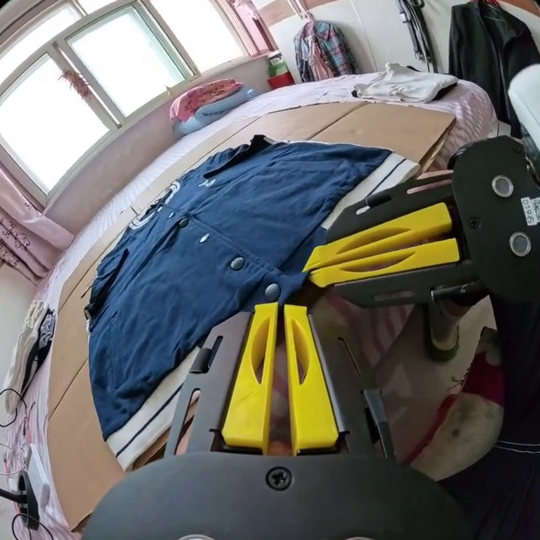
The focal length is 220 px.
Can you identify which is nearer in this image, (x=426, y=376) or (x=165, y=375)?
(x=165, y=375)

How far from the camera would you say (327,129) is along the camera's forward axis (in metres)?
0.500

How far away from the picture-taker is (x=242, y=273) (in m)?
0.267

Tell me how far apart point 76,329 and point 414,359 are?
1.068 meters

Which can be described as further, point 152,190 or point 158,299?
point 152,190

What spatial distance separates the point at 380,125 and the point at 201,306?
535 mm

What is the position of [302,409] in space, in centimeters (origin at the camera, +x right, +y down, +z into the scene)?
(1.1, 4.6, 6.5)

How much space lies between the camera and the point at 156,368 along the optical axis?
0.225 m

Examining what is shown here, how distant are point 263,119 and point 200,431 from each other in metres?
1.081

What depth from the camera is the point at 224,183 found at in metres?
0.493

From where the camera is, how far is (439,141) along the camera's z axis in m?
0.322

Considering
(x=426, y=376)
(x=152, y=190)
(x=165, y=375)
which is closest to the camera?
(x=165, y=375)

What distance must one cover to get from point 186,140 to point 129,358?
6.040 feet

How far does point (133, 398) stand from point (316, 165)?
447 mm

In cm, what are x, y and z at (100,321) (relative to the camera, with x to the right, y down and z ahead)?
(-35.8, 9.4, 38.3)

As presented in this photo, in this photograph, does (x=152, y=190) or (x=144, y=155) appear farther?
(x=144, y=155)

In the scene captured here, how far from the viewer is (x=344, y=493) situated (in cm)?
3.4

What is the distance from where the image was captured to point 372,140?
1.271 ft

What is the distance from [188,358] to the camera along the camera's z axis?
0.223 metres

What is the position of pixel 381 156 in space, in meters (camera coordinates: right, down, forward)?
(0.176, -0.189, 0.315)

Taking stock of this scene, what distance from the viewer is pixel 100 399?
0.758ft

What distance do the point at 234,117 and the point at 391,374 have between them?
1.686 m

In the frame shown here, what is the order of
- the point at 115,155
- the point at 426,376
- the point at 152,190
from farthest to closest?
the point at 115,155 > the point at 152,190 > the point at 426,376
